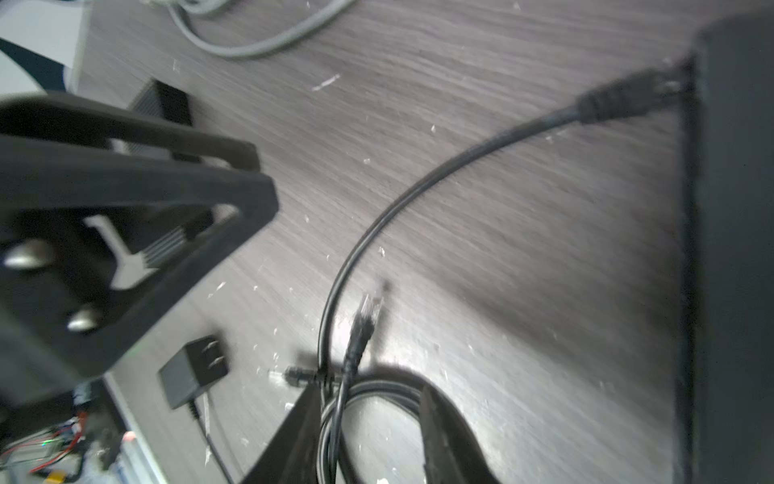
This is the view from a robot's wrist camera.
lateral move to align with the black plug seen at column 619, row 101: Right: 9.5 centimeters.
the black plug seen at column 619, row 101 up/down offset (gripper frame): Up: 8.7 centimeters.
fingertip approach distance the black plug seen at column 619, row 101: 5.1 centimeters.
